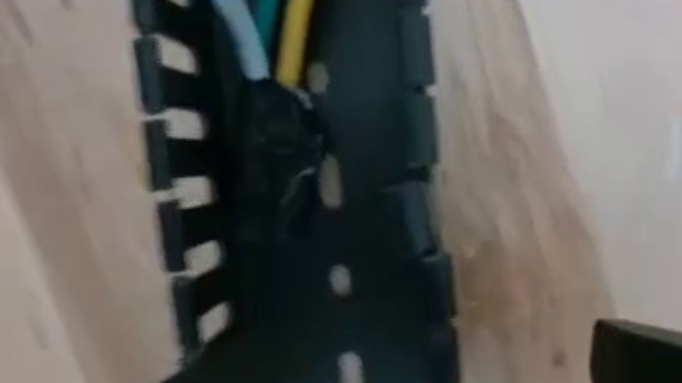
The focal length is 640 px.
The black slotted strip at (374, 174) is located 5.4 cm from the end effector's fingertips.
